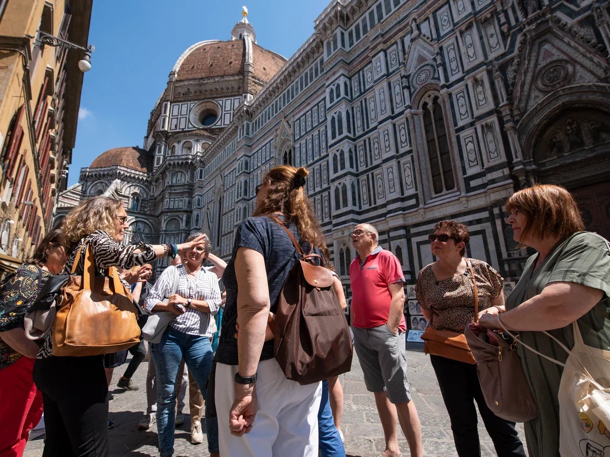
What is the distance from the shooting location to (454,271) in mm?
2301

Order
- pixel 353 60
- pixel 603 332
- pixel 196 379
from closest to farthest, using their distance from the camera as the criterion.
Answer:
1. pixel 603 332
2. pixel 196 379
3. pixel 353 60

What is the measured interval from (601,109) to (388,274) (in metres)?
8.35

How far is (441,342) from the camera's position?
2092mm

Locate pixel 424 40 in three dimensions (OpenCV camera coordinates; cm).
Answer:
(449, -711, 1235)

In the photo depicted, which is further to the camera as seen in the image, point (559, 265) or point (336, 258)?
point (336, 258)

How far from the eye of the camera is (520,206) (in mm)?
1517

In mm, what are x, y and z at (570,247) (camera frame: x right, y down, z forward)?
(1060, 77, 1323)

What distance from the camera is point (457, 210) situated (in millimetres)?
10212

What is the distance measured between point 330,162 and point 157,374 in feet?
43.8

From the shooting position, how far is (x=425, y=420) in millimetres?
3194

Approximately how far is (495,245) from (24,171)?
1423 cm

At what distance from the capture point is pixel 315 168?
16377mm

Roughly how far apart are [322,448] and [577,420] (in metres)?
1.05

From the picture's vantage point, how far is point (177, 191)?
32.5 metres

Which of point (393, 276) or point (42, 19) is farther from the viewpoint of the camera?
point (42, 19)

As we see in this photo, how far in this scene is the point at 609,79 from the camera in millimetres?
7512

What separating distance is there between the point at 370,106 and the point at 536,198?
45.1ft

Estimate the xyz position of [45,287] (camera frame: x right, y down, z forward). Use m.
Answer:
(-1.18, 0.27, 1.44)

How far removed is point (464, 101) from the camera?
415 inches

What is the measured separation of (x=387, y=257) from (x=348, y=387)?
7.75 feet

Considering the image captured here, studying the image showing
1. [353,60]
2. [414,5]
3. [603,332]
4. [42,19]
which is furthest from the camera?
[353,60]

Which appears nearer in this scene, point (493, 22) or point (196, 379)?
point (196, 379)
